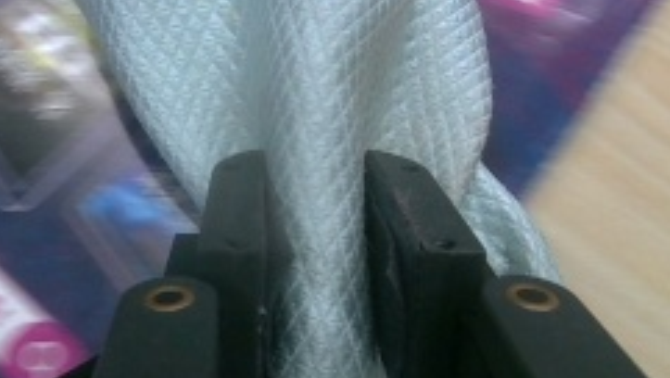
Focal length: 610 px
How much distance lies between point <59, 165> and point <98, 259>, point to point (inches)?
About 0.8 in
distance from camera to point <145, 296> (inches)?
About 2.6 in
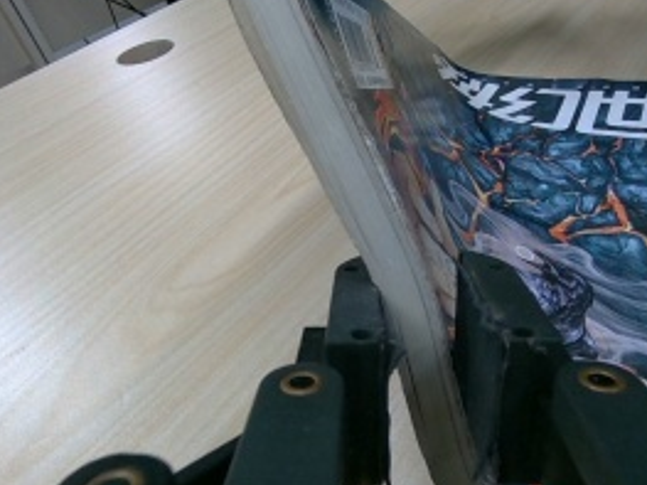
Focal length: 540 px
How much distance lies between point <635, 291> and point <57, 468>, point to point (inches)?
About 8.2 in
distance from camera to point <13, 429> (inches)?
About 7.9 in
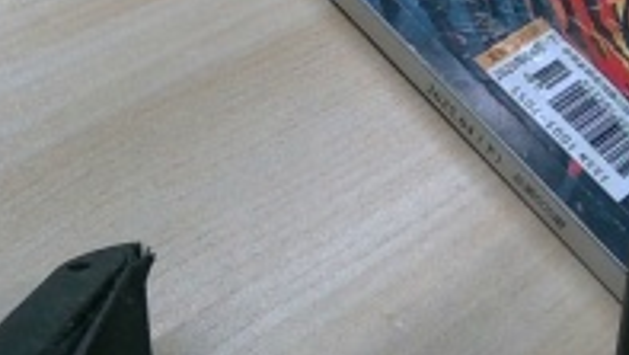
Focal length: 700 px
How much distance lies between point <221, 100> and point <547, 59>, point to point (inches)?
About 2.6 in
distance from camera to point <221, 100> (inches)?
About 5.5 in
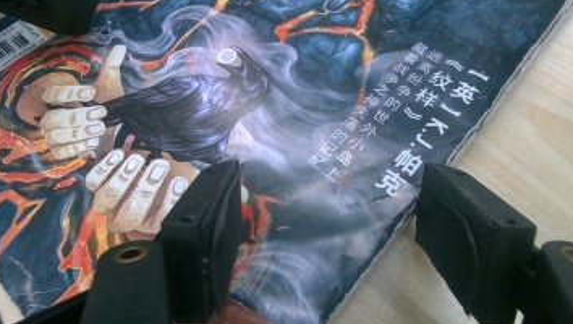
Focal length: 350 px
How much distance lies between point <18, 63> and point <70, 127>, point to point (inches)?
About 1.7 in
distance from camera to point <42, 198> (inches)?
About 4.7 in
